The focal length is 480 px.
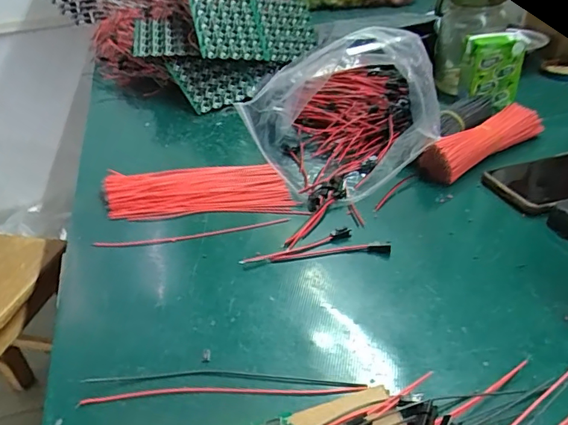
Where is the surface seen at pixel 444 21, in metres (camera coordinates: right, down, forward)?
(0.223, -0.265, 0.664)

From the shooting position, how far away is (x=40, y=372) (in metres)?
1.22

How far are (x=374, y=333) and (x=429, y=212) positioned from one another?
164mm

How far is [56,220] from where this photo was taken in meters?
1.50

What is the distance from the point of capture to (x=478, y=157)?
505 millimetres

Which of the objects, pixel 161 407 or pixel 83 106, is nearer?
pixel 161 407

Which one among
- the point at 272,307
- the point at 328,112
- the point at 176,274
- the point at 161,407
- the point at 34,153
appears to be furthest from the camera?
the point at 34,153

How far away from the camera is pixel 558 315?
33.3 cm

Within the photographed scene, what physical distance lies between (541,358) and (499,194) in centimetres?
19.8

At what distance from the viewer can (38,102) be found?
1.38 meters

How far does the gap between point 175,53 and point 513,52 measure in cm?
46.1

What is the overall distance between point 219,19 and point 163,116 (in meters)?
0.16

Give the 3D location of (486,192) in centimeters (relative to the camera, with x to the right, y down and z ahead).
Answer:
(19.9, -1.9, 46.8)

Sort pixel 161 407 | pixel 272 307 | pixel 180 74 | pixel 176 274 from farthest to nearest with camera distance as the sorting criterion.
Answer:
pixel 180 74 → pixel 176 274 → pixel 272 307 → pixel 161 407

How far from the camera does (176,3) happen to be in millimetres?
742

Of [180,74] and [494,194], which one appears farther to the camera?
[180,74]

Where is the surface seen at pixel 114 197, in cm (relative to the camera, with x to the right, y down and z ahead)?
(-16.4, -1.4, 46.4)

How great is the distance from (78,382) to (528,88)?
24.55 inches

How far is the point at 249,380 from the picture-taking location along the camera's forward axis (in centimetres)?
29.8

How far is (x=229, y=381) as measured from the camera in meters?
0.30

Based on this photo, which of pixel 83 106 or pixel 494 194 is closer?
pixel 494 194

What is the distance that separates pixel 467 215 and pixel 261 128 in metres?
0.23

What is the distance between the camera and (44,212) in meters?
1.51
